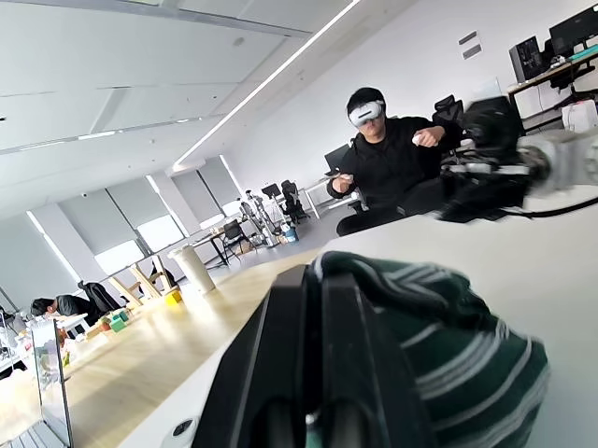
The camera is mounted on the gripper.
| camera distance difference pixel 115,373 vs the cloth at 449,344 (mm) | 566 |
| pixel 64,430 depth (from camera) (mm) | 484 |
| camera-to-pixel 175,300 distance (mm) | 1092 |
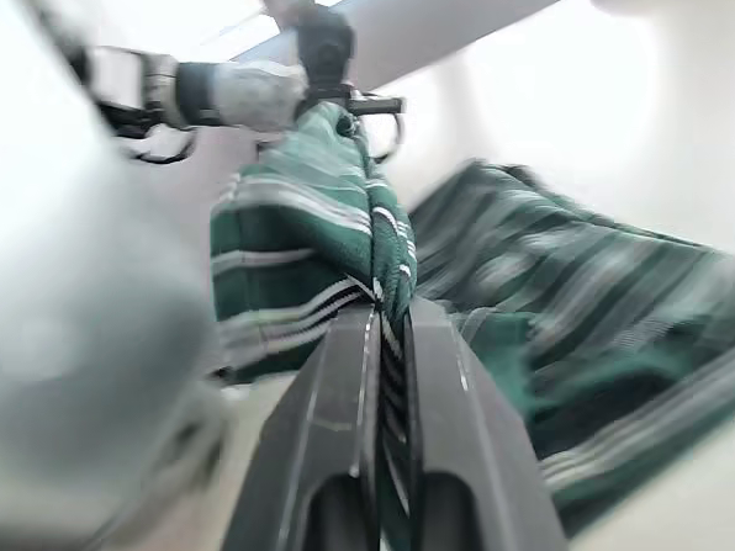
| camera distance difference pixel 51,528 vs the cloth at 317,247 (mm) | 57 |
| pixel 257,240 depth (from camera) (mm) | 100 |
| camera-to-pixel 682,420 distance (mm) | 147 |
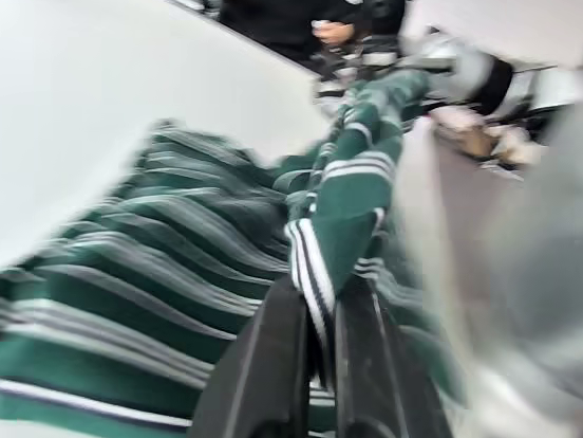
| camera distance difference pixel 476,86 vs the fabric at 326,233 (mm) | 298 |
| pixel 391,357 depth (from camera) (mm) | 57 |
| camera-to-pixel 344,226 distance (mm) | 78 |
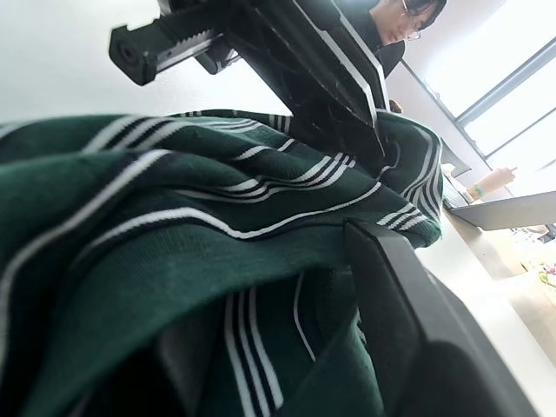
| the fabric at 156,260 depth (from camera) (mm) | 61 |
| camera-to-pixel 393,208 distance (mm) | 111 |
